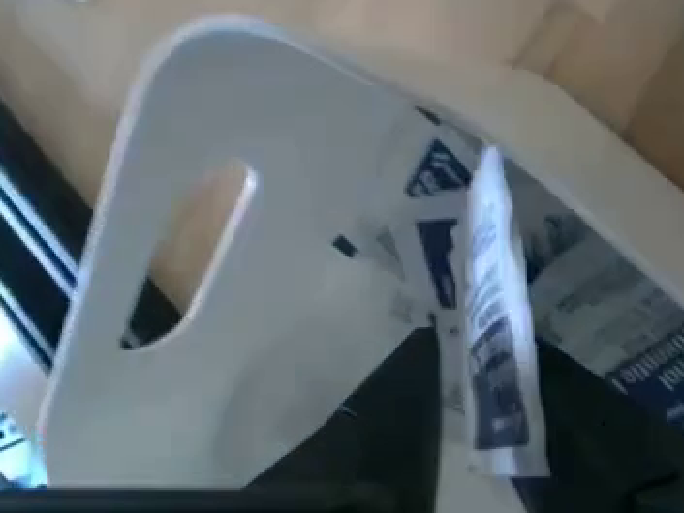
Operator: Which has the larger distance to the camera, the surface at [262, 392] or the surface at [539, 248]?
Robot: The surface at [262, 392].
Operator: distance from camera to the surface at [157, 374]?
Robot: 6.4 inches.
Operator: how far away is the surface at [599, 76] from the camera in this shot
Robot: 5.0 inches.
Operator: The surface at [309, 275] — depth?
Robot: 6.7 inches.
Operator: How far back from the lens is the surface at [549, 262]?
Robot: 5.2 inches.
